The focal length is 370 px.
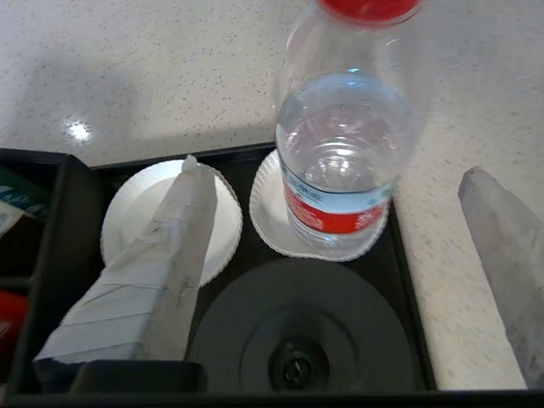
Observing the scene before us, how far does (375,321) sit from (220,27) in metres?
0.290

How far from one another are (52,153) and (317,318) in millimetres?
183

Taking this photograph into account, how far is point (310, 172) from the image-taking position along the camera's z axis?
0.140 meters

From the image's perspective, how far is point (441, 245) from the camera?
238 millimetres

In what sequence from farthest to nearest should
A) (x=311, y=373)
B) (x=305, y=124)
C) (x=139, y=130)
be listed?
(x=139, y=130)
(x=311, y=373)
(x=305, y=124)

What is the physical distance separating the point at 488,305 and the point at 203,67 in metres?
0.292

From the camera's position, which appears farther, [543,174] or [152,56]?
[152,56]

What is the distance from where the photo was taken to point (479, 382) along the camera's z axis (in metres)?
0.205

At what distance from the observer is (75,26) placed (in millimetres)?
360

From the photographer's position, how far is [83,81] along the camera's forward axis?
1.093ft

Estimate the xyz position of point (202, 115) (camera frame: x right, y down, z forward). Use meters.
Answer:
(-0.056, -0.073, 0.305)

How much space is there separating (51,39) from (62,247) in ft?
0.775

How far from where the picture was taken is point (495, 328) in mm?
215

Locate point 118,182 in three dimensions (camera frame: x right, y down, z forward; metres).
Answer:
(-0.112, -0.016, 0.280)

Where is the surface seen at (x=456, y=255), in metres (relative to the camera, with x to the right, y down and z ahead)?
(0.126, 0.035, 0.235)

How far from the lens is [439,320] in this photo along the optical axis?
22.1 cm

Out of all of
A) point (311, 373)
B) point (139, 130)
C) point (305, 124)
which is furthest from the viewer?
point (139, 130)

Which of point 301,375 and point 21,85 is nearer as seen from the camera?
point 301,375

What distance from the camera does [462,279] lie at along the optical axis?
0.747 ft

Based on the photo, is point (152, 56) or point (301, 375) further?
point (152, 56)

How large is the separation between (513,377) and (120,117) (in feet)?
1.125

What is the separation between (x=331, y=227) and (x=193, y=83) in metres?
0.209

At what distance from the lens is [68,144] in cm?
30.9
